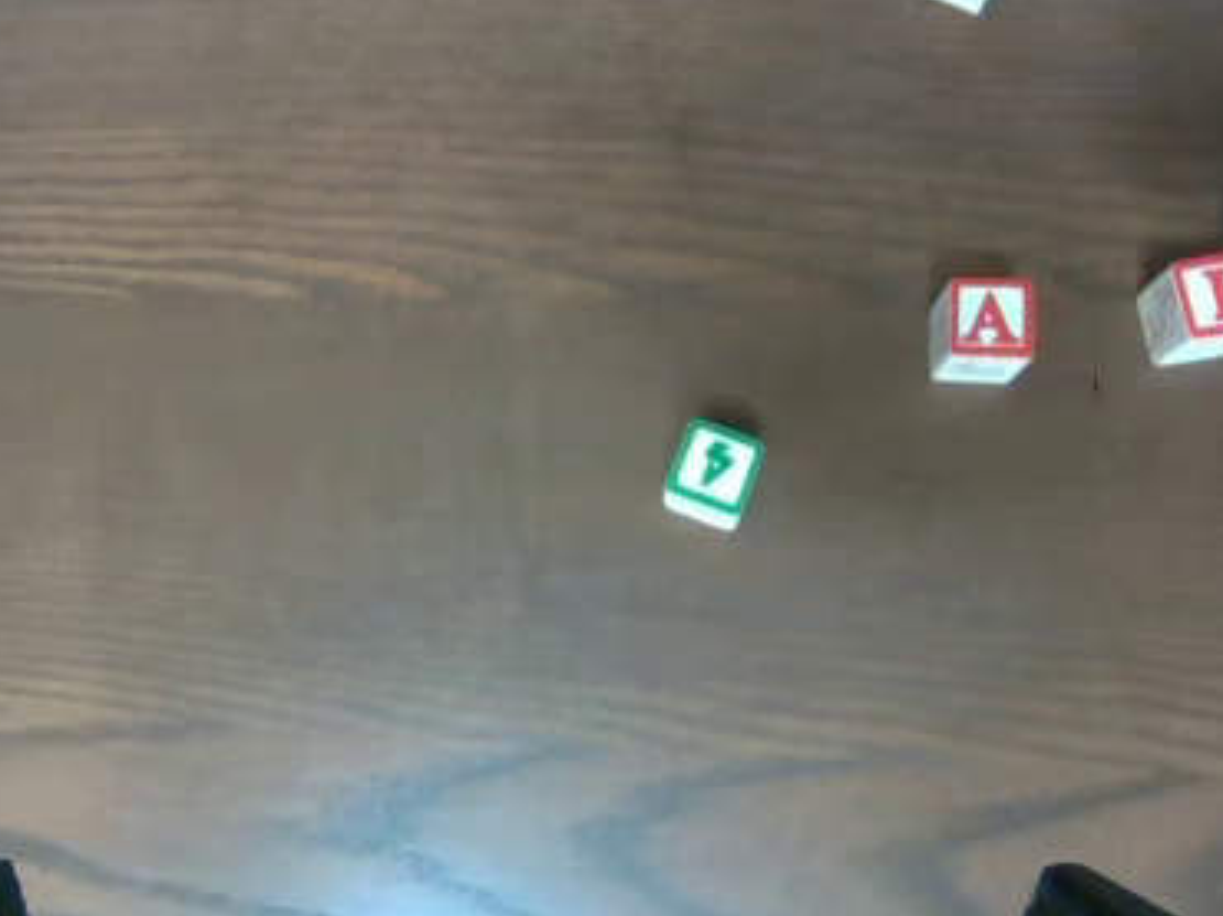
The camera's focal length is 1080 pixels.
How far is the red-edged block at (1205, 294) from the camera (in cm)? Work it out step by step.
Actual span: about 3.4 cm
Opposite edges: (1199, 260), (1216, 354)
Span in the image = sqrt((1216 - 1199)^2 + (354 - 260)^2) = 96 px
Depth = focal length * actual span / span in the image = 1080 * 3.4 / 96 = 38.2 cm
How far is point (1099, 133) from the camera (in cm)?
42.3
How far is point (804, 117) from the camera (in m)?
0.440
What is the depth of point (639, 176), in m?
0.446
